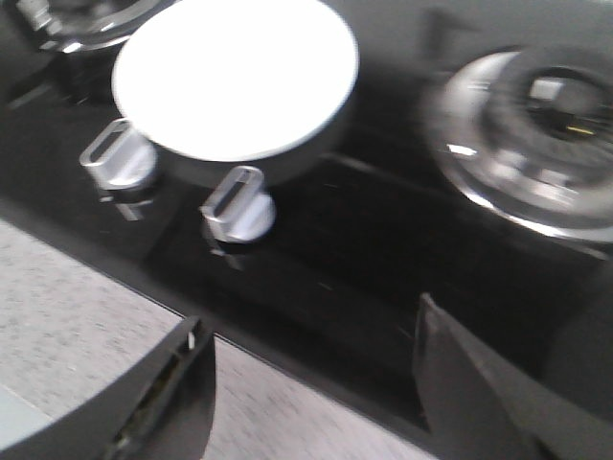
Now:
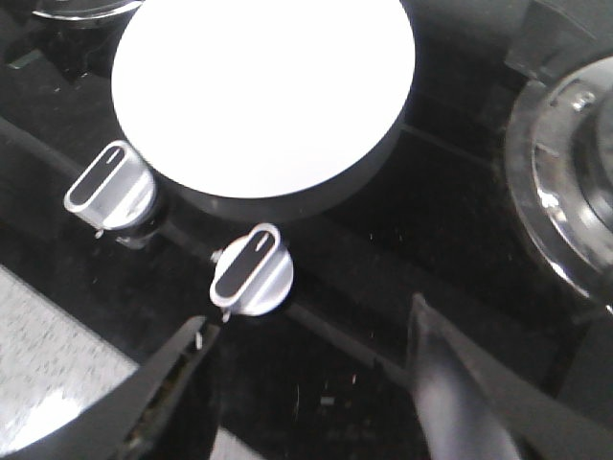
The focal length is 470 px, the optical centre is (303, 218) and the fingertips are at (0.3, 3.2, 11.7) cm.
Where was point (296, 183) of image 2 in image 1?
[270, 142]
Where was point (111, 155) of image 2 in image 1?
[119, 127]
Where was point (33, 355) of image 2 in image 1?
[49, 296]
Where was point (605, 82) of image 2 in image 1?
[495, 72]
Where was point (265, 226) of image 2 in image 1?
[248, 167]
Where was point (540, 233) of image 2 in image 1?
[451, 169]
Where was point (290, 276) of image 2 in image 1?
[272, 213]
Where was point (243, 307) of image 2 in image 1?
[233, 231]
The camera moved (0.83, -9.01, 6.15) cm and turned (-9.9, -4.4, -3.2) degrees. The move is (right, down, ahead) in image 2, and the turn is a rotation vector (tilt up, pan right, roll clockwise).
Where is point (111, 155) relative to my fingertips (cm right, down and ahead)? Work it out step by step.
In image 1: (119, 127)
Lens distortion: small
With the camera's turn undone = (119, 127) rotated by (9.9, 4.4, 3.2) degrees = (159, 33)
Shift in y = 33 - 155 = -122 px
Pixels from centre = 33 - 218 = -185 px
Depth = (focal length × move down - pixels from centre × move ahead) / shift = (470 × (-9.01) - (-185) × 6.15) / (-122) = (-4234.7 - (-1137.75)) / (-122) = -3096.95 / (-122) = 25.4 cm
Right of the camera = (x - centre x) × depth / focal length = (111 - 303) × 25.4 / 470 = -10.4 cm
Down from the camera = (y - centre y) × depth / focal length = (155 - 218) × 25.4 / 470 = -3.4 cm
From the fingertips = (right, down, depth) - fingertips = (-10.4, -3.4, 25.4) - (0.3, 3.2, 11.7) = (-10.7, -6.6, 13.7) cm
Would closing now pinch that exact spot? no
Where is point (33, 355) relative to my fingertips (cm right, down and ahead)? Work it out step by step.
In image 1: (49, 296)
Lens distortion: small
With the camera's turn undone = (49, 296) rotated by (9.9, 4.4, 3.2) degrees = (95, 200)
Shift in y = 200 - 355 = -155 px
Pixels from centre = 200 - 218 = -18 px
Depth = (focal length × move down - pixels from centre × move ahead) / shift = (470 × (-9.01) - (-18) × 6.15) / (-155) = (-4234.7 - (-110.7)) / (-155) = -4124 / (-155) = 26.6 cm
Right of the camera ≈ -15.1 cm
Down from the camera ≈ 7.6 cm
From the fingertips = (right, down, depth) - fingertips = (-15.1, 7.6, 26.6) - (0.3, 3.2, 11.7) = (-15.4, 4.4, 14.9) cm
Would closing now pinch that exact spot? no
